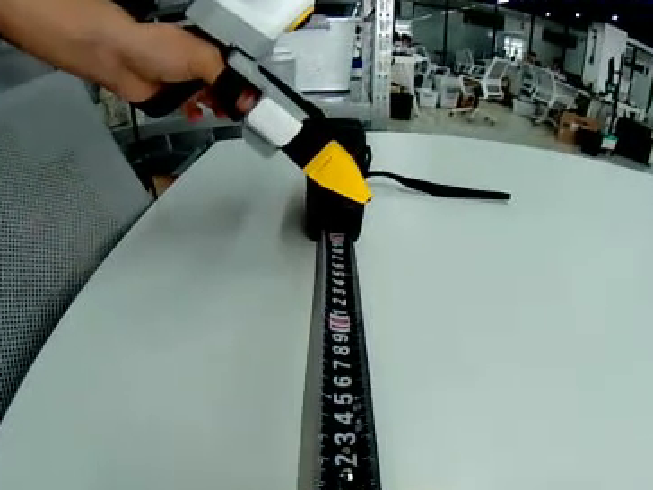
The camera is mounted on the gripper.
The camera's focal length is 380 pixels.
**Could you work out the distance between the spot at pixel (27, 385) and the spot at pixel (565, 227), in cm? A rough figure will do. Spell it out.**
forty-seven centimetres

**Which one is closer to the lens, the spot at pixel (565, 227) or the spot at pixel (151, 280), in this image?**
the spot at pixel (151, 280)

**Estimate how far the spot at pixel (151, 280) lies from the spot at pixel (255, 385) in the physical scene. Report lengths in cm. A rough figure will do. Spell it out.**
thirteen centimetres

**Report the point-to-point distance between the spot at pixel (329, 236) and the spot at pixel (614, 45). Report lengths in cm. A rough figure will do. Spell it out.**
six hundred twenty-six centimetres

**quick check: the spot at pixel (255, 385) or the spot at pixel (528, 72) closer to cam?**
the spot at pixel (255, 385)

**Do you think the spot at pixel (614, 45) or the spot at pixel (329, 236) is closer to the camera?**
the spot at pixel (329, 236)

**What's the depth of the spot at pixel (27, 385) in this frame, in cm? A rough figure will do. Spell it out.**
eighteen centimetres

